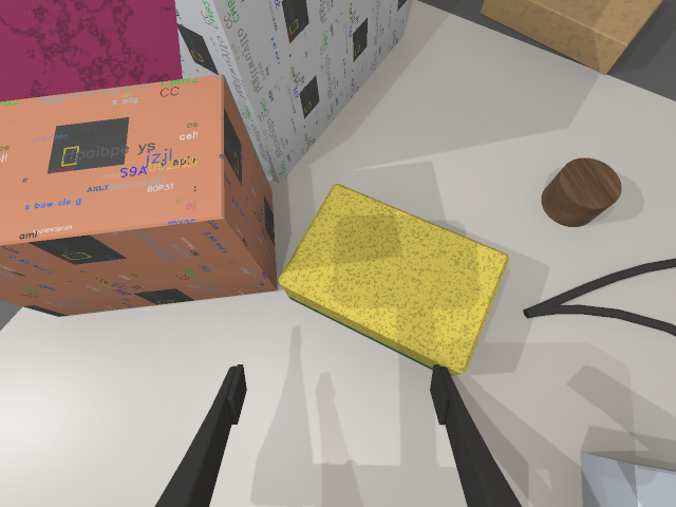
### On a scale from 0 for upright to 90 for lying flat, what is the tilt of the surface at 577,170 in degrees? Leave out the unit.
90

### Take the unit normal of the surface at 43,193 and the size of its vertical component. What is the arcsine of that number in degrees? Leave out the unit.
90

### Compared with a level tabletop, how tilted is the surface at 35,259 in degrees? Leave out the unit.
90

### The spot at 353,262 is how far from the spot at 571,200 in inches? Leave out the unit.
4.7

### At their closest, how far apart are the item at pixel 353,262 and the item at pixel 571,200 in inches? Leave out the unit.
2.0

